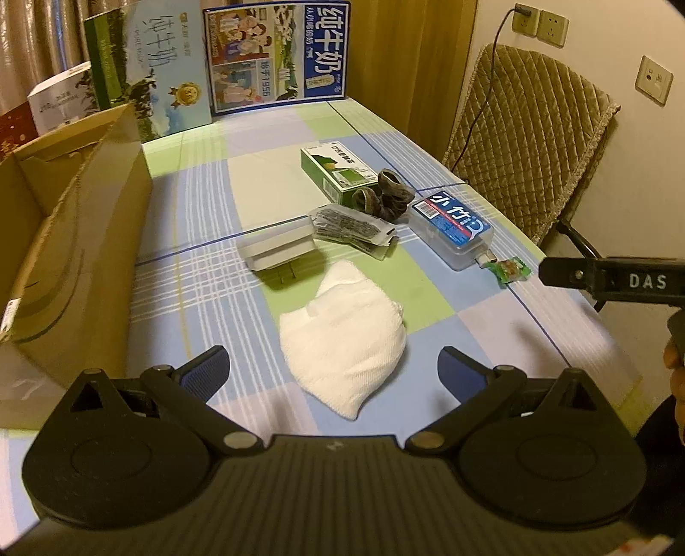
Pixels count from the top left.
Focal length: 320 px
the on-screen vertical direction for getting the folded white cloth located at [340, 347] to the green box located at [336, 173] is up
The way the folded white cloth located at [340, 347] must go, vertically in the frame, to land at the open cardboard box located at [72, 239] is up.
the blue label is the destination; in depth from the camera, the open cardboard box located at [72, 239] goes farther
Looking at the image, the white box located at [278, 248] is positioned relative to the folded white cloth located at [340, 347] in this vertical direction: up.
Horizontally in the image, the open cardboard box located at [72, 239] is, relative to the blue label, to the left.
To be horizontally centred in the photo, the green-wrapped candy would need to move left.
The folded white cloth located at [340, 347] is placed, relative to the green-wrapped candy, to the left in this shot.
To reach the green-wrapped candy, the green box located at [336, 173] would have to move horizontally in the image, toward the right.
